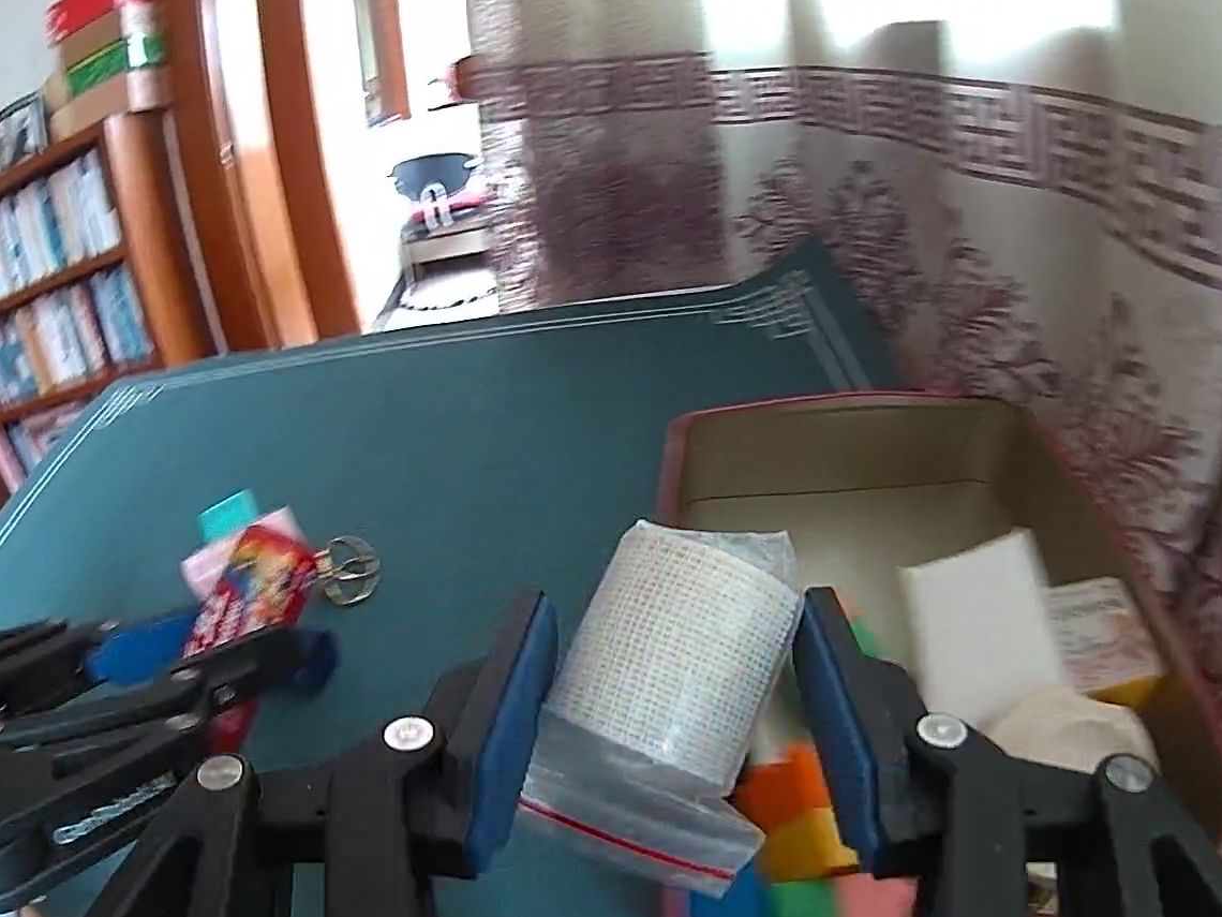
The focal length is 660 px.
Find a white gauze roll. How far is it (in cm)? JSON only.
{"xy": [675, 656], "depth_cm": 10.1}
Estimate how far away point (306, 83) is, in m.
1.882
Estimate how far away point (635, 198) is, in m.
0.548
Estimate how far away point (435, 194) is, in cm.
282.6
